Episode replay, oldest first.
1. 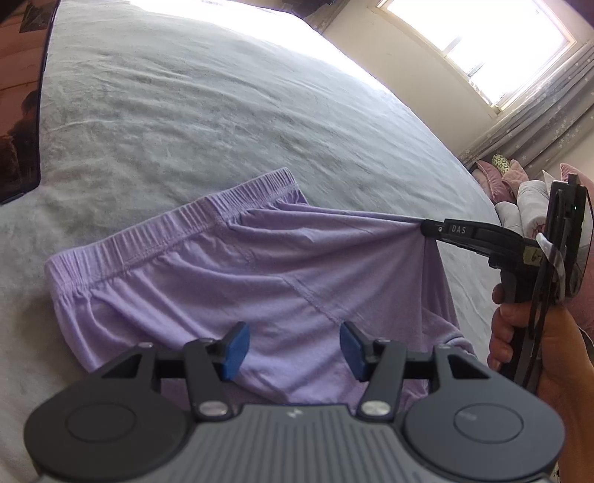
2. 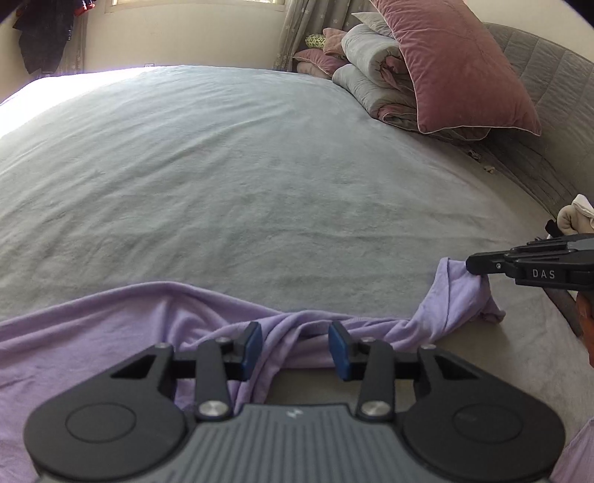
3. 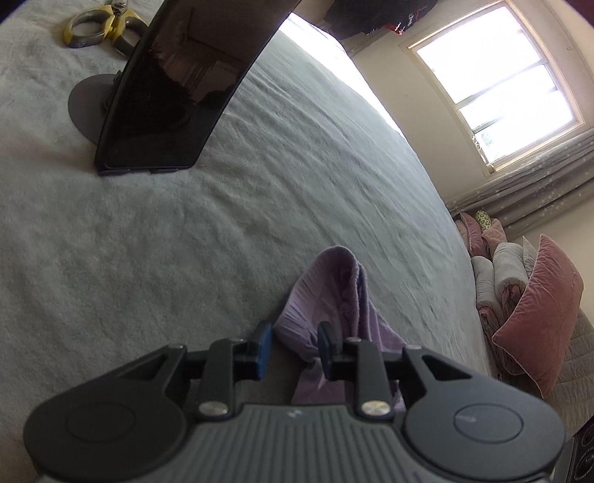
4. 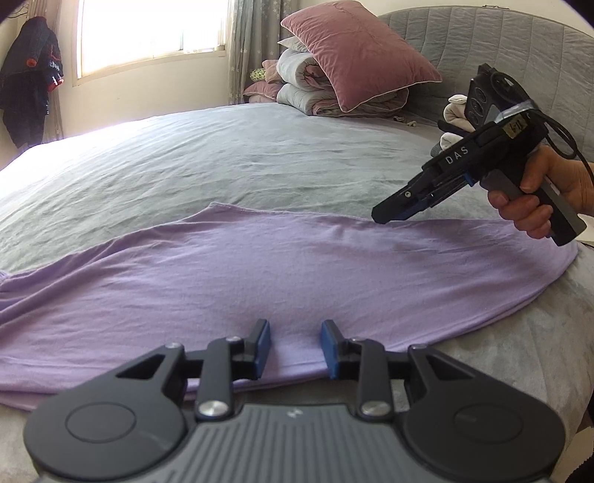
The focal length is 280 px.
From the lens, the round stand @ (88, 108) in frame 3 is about 4.8 inches away.
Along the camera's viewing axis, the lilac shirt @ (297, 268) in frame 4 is 8.1 inches out.
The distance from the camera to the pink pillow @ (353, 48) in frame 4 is 30.3 inches.
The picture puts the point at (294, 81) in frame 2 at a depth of 36.6 inches.
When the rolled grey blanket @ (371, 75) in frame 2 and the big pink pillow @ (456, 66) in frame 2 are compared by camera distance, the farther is the rolled grey blanket.
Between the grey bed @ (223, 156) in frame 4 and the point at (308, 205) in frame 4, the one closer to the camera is the point at (308, 205) in frame 4.
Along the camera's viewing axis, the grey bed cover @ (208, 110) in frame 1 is 10.7 inches out.
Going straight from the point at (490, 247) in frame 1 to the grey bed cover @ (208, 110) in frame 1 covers 12.4 inches.
